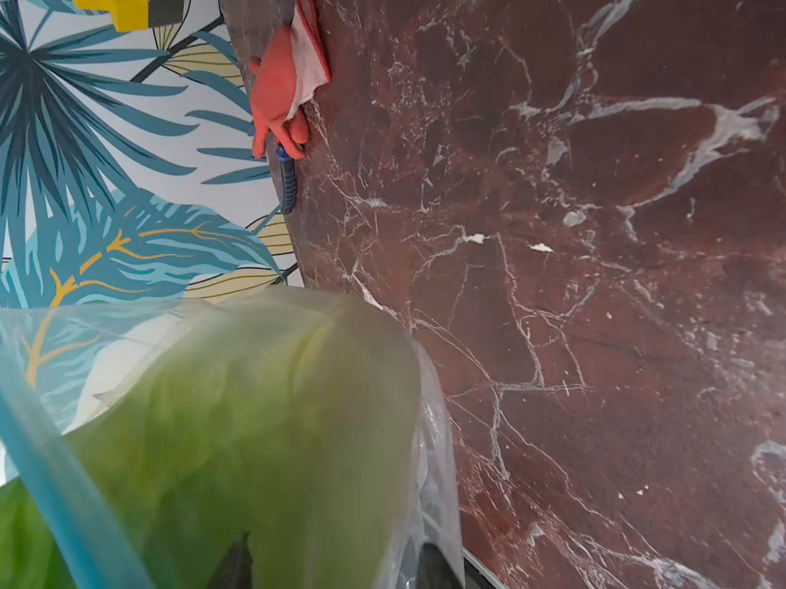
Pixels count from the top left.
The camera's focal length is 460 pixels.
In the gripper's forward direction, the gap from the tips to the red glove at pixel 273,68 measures 436 millimeters.
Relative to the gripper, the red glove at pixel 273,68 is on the left.
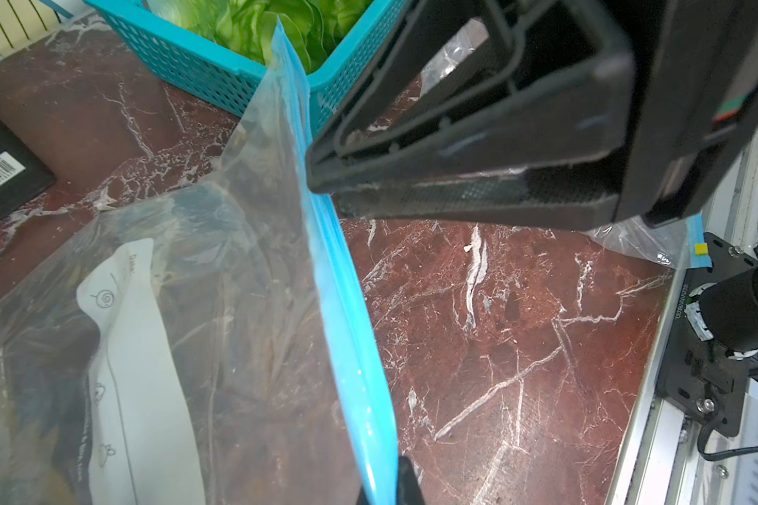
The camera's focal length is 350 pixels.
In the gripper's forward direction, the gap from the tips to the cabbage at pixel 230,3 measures 265 millimeters.
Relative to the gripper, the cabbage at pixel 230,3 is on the left.
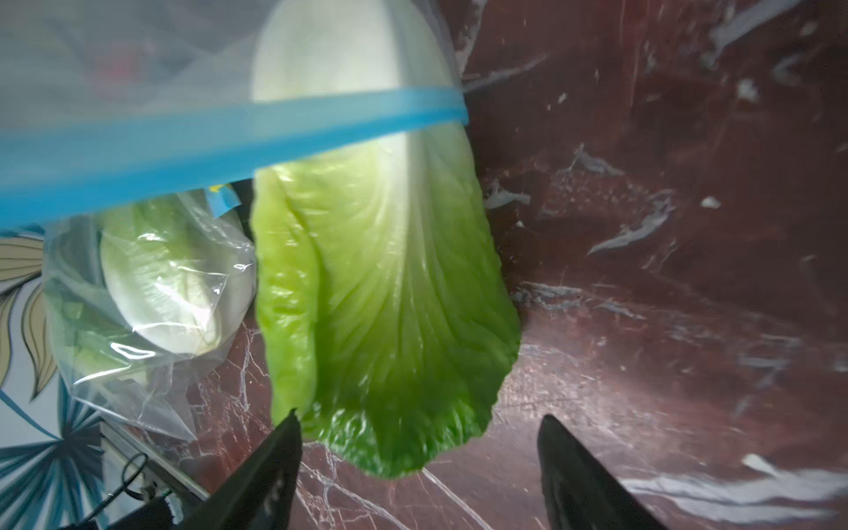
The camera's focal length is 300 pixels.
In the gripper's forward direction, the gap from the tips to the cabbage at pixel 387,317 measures 26 millimeters.
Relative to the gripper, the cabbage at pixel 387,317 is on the left.
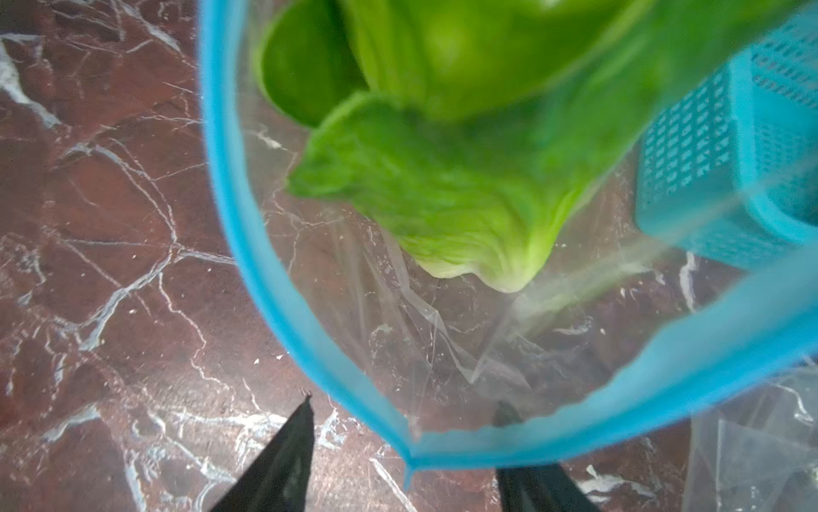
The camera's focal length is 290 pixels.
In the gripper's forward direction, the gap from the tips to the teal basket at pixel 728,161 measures 123 millimeters.
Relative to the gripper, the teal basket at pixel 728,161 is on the right.
